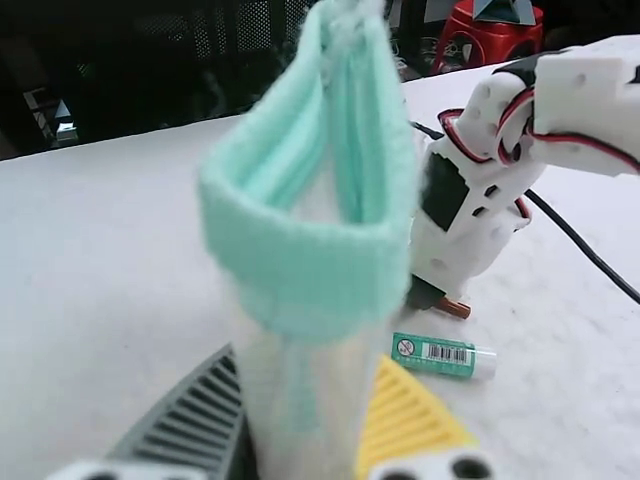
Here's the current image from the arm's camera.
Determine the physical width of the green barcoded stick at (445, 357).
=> Around 2.0 cm, I'd say.
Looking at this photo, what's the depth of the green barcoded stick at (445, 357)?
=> I'd estimate 26.3 cm.
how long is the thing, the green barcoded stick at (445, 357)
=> That's around 6.3 cm.
